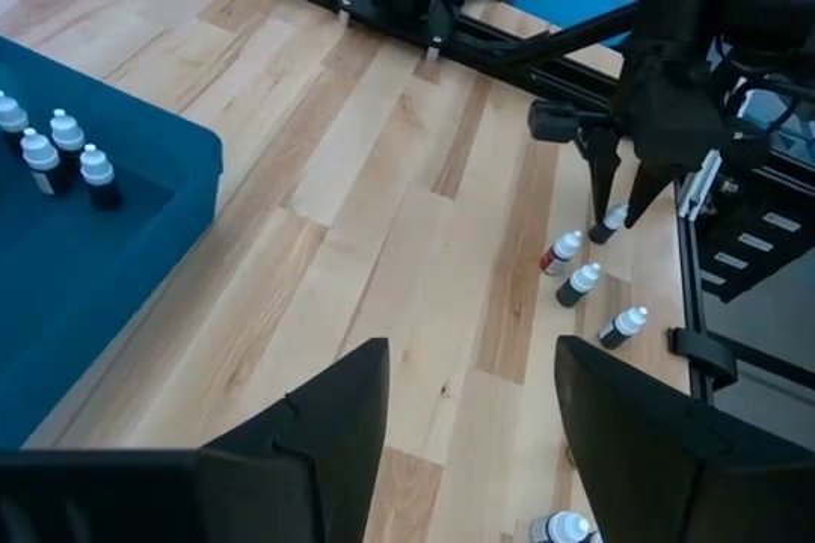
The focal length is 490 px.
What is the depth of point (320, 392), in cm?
7.7
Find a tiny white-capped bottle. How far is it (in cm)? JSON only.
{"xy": [94, 165], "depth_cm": 31.5}
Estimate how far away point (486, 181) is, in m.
0.470
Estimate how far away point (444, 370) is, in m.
0.348
